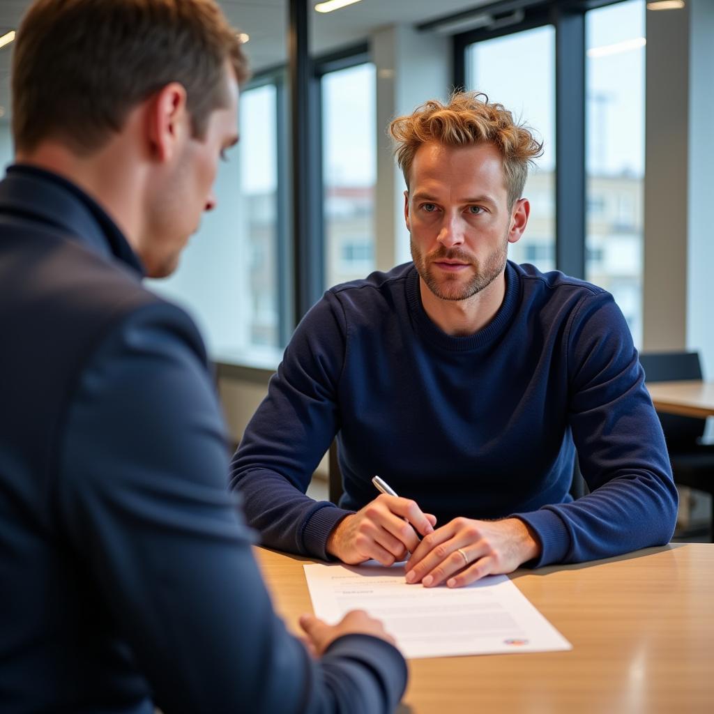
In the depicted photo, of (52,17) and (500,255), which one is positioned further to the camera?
(500,255)

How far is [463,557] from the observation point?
124 cm

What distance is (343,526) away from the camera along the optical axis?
137cm

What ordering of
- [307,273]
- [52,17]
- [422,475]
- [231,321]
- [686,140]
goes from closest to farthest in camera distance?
[52,17]
[422,475]
[686,140]
[307,273]
[231,321]

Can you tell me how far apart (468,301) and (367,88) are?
4.82 meters

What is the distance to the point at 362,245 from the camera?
6445 millimetres

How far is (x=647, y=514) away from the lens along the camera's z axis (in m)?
1.44

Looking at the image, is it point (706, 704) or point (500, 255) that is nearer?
point (706, 704)

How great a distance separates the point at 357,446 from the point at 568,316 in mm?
459

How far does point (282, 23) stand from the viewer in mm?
5465

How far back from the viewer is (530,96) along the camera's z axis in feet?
17.5

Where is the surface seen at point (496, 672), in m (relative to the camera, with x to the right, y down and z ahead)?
(0.14, 0.32, 0.96)

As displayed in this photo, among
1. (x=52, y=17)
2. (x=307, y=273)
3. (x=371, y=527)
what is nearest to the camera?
(x=52, y=17)

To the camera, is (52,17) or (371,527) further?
(371,527)

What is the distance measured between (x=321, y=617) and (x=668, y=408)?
8.03 feet

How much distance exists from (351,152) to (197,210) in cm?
572

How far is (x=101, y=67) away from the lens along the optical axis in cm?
75

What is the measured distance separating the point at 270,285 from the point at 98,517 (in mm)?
6687

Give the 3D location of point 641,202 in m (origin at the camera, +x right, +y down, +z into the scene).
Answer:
(1.45, -0.79, 4.74)

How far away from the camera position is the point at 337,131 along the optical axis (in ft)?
21.3

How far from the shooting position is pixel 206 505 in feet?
2.08

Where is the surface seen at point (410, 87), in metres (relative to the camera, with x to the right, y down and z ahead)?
(0.34, -1.70, 5.85)

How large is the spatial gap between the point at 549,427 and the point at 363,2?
13.8ft
